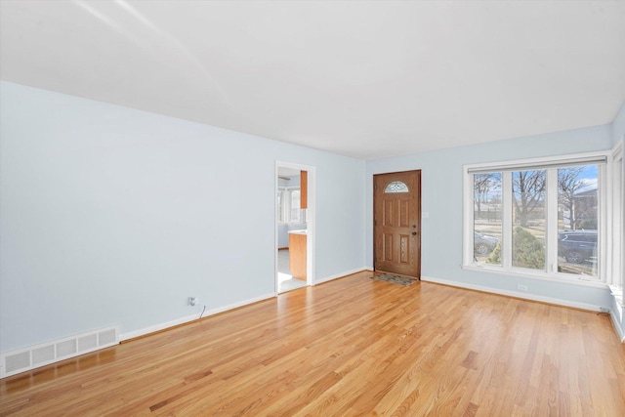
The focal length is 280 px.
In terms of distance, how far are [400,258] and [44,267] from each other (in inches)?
206

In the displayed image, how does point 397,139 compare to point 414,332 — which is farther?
point 397,139

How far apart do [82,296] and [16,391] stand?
78cm

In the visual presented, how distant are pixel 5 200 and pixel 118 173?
84 cm

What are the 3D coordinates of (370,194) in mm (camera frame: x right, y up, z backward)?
(1264, 297, -6055)

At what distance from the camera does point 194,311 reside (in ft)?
11.3

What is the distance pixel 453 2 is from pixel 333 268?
4.57m

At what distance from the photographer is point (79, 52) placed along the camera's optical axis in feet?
6.30

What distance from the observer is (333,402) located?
1.99 meters

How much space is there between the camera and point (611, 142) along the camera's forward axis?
349 centimetres

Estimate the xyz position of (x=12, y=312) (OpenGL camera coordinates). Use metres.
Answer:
(-2.53, -0.88, -2.34)

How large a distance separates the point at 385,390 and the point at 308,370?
2.12ft

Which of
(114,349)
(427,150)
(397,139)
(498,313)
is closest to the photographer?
(114,349)

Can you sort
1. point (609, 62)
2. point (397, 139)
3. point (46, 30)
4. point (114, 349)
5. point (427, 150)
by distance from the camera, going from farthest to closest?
point (427, 150)
point (397, 139)
point (114, 349)
point (609, 62)
point (46, 30)

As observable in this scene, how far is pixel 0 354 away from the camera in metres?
2.28

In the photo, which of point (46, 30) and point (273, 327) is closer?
point (46, 30)

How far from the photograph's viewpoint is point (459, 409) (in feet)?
6.30

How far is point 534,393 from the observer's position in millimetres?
2084

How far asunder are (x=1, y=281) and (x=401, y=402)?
3323 millimetres

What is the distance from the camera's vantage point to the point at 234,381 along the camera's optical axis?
2244mm

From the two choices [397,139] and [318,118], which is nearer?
[318,118]

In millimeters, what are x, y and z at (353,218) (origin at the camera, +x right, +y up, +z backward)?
(852, -205, -5852)

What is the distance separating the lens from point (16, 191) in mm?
2361
